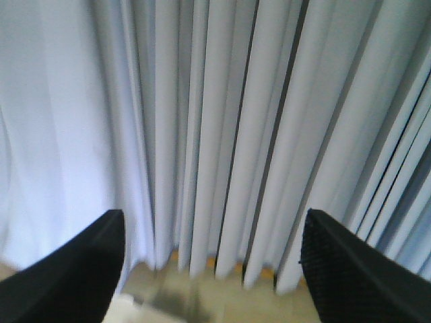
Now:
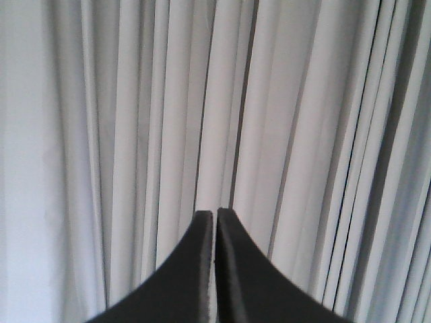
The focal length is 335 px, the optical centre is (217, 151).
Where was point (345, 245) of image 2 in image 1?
[389, 188]
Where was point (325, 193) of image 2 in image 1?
[378, 136]
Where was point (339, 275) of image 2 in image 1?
[378, 214]
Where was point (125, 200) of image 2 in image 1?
[167, 133]
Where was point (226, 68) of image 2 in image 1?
out of view
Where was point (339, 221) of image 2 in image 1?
[387, 164]
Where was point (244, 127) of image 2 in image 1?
[296, 64]
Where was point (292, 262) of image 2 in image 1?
[331, 199]
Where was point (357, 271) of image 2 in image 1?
[397, 212]
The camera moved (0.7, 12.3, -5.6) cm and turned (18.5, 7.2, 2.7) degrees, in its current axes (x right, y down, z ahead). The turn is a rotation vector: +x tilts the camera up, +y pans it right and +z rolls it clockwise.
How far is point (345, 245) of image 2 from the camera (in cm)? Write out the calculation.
Match in image 1: (389, 188)
Lens distortion: small
With the camera's turn undone = (389, 188) rotated by (-18.5, -7.2, -2.7) degrees = (355, 292)
Disparity in y = 292 - 245 = 47 px
Pixels from centre = 292 - 151 = 141 px
Depth = (focal length * move down - pixels from centre * move ahead) / disparity = (335 * 12.3 - 141 * (-5.6)) / 47 = (4120.5 - (-789.6)) / 47 = 4910.1 / 47 = 104.5 cm
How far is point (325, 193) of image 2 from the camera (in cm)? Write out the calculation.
Match in image 1: (378, 136)
Lens distortion: small
With the camera's turn undone = (378, 136) rotated by (-18.5, -7.2, -2.7) degrees = (335, 238)
Disparity in y = 238 - 193 = 45 px
Pixels from centre = 238 - 151 = 87 px
Depth = (focal length * move down - pixels from centre * move ahead) / disparity = (335 * 12.3 - 87 * (-5.6)) / 45 = (4120.5 - (-487.2)) / 45 = 4607.7 / 45 = 102.4 cm
